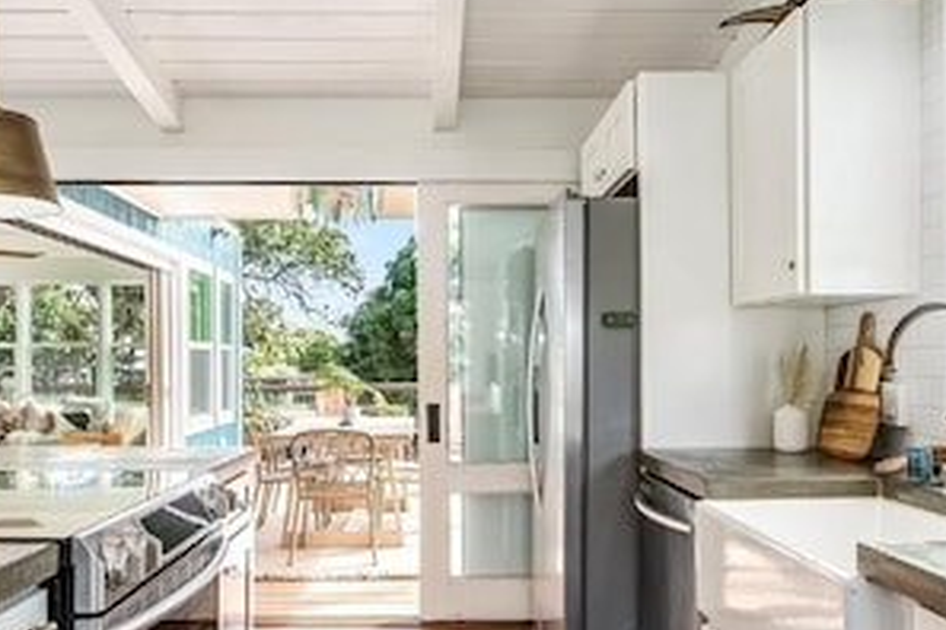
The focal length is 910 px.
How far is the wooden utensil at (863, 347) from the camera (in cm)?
263.7
